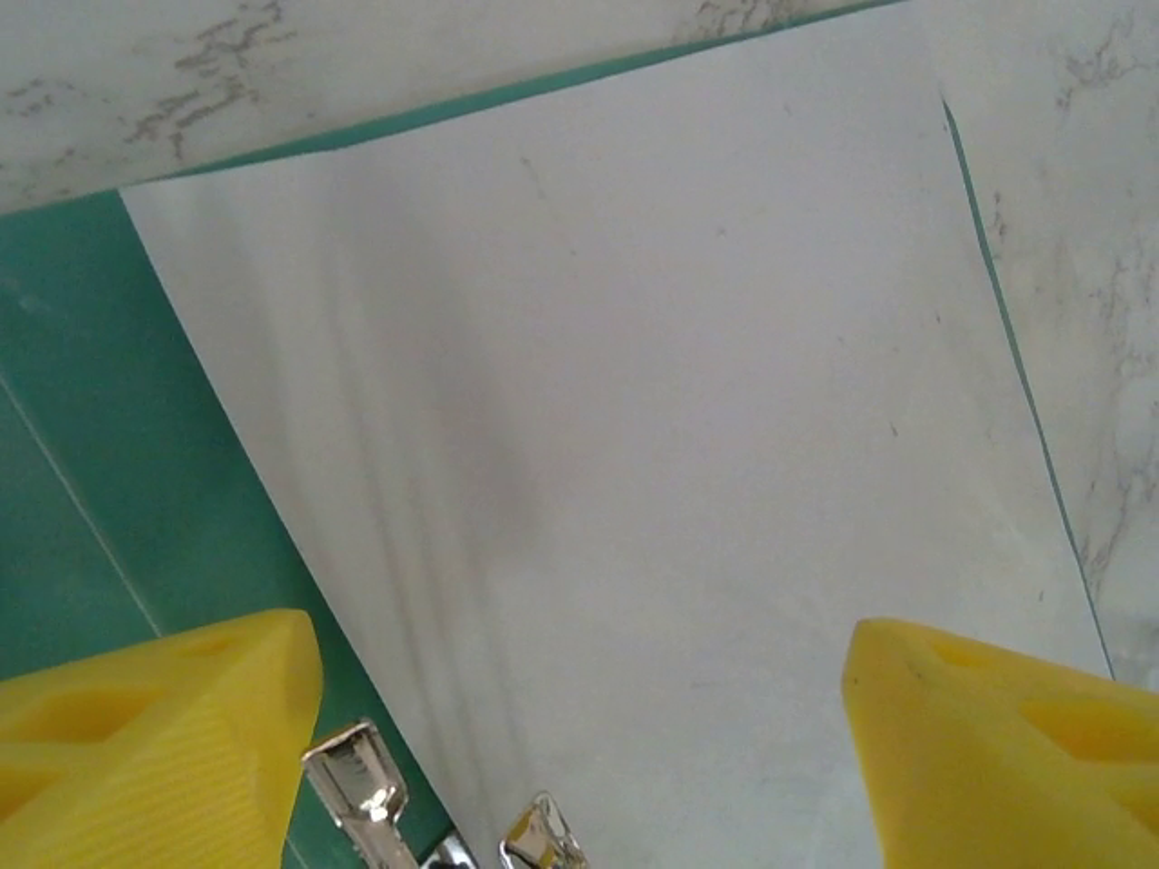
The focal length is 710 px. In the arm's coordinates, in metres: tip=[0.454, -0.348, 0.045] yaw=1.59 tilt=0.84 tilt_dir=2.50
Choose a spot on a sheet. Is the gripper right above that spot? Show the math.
Sheet: at (618, 417)
Going straight down, the gripper lands at: (495, 625)
Error right in the picture ≈ 0.024 m
Error up in the picture ≈ 0.037 m
Picture right, in the arm's axes = (cos(yaw), sin(yaw)) = (cos(1.59), sin(1.59)) = (-0.019, 1.000)
Picture up, in the arm's axes = (-sin(yaw), cos(yaw)) = (-1.000, -0.019)
Move = error right · picture right + error up · picture up = 0.024 · (-0.019, 1.000) + 0.037 · (-1.000, -0.019) = (-0.037, 0.023) m
Target = tip + move = (0.454, -0.348) + (-0.037, 0.023) = (0.417, -0.325) m
Length of the move = √((-0.037)² + 0.023²) = 0.044 m
Lined up (within 0.02 m)? 0.044 ≥ 0.02, so no
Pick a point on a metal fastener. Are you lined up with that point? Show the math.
Metal fastener: at (363, 788)
Going straight down, the gripper lands at: (495, 625)
Error right in the picture ≈ -0.025 m
Error up in the picture ≈ -0.017 m
Picture right, in the arm's axes = (cos(yaw), sin(yaw)) = (cos(1.59), sin(1.59)) = (-0.019, 1.000)
Picture up, in the arm's axes = (-sin(yaw), cos(yaw)) = (-1.000, -0.019)
Move = error right · picture right + error up · picture up = -0.025 · (-0.019, 1.000) + (-0.017) · (-1.000, -0.019) = (0.017, -0.025) m
Target = tip + move = (0.454, -0.348) + (0.017, -0.025) = (0.471, -0.373) m
Length of the move = √(0.017² + (-0.025)²) = 0.030 m
Lined up (within 0.02 m)? 0.030 ≥ 0.02, so no
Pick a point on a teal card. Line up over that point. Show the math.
Teal card: at (107, 473)
Going straight down, the gripper lands at: (495, 625)
Error right in the picture ≈ -0.056 m
Error up in the picture ≈ 0.023 m
Picture right, in the arm's axes = (cos(yaw), sin(yaw)) = (cos(1.59), sin(1.59)) = (-0.019, 1.000)
Picture up, in the arm's axes = (-sin(yaw), cos(yaw)) = (-1.000, -0.019)
Move = error right · picture right + error up · picture up = -0.056 · (-0.019, 1.000) + 0.023 · (-1.000, -0.019) = (-0.022, -0.056) m
Target = tip + move = (0.454, -0.348) + (-0.022, -0.056) = (0.432, -0.404) m
Length of the move = √((-0.022)² + (-0.056)²) = 0.060 m
Lined up to begin with (within 0.02 m)? 0.060 ≥ 0.02, so no
